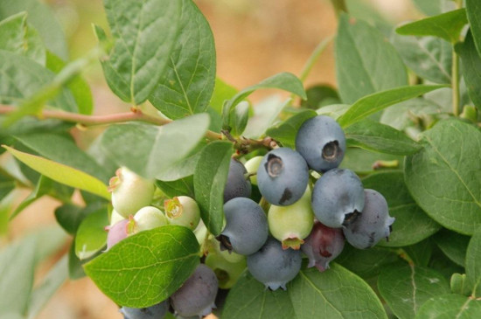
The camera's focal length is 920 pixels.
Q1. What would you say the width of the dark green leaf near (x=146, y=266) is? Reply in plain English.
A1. To fit around the dark green leaf near (x=146, y=266), the fingers should spread 0.7 inches.

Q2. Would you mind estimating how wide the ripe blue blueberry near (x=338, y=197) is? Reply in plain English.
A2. The ripe blue blueberry near (x=338, y=197) is roughly 0.6 inches across.

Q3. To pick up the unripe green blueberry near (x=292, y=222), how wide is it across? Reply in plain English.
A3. Side to side, the width of the unripe green blueberry near (x=292, y=222) is about 0.5 inches.

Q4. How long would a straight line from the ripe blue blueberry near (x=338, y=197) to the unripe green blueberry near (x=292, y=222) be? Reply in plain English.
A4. The 3D distance between the ripe blue blueberry near (x=338, y=197) and the unripe green blueberry near (x=292, y=222) comes to 0.6 inches.

